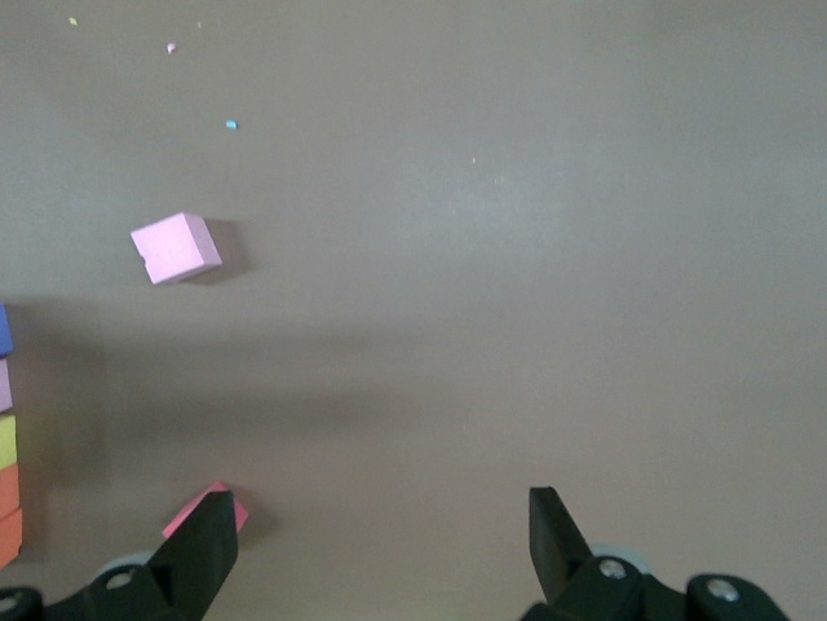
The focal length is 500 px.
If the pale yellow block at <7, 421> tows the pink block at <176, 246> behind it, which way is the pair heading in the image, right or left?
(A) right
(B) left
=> B
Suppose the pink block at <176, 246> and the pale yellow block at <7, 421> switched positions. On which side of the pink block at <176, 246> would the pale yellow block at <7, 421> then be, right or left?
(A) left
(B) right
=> B
